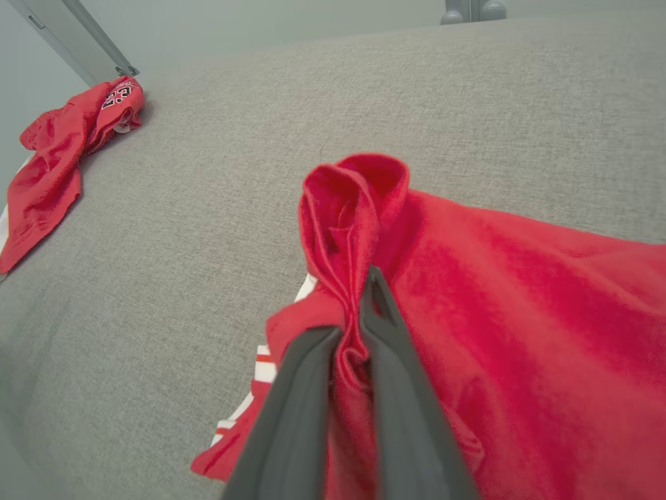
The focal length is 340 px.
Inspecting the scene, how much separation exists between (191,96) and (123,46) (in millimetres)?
876

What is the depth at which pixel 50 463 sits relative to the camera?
22.7 cm

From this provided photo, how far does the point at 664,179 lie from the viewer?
6.41 inches

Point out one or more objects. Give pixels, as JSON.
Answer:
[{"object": "red garment", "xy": [553, 312]}]

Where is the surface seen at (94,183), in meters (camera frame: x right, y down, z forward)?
(-0.258, -0.071, 0.368)

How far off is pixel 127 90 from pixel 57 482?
40.2 centimetres

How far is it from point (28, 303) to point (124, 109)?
22.3 cm

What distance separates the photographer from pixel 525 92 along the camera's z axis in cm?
22.5

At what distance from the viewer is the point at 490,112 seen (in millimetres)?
224

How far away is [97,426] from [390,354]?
23.9 centimetres

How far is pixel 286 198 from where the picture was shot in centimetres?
24.3

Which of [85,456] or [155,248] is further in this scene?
[155,248]

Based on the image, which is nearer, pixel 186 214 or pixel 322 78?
pixel 186 214

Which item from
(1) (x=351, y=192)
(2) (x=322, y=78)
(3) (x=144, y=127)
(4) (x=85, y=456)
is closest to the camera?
(1) (x=351, y=192)

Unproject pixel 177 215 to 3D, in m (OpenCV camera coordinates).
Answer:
(-0.127, -0.028, 0.280)

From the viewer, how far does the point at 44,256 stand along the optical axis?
33.5 cm

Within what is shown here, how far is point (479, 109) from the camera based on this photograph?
22.8cm

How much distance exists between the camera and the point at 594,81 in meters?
0.212
